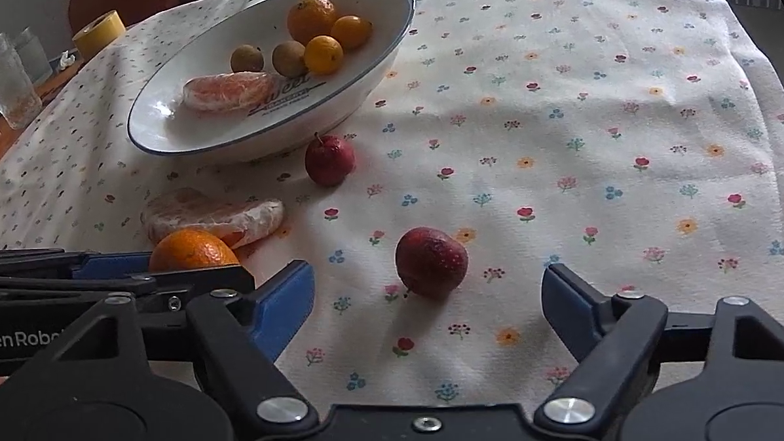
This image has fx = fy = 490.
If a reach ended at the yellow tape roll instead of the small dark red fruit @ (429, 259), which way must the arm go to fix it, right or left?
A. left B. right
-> B.
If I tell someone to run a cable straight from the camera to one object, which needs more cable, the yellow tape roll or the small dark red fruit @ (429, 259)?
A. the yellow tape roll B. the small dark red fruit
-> A.
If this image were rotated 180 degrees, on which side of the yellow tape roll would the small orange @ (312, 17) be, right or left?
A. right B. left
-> B.
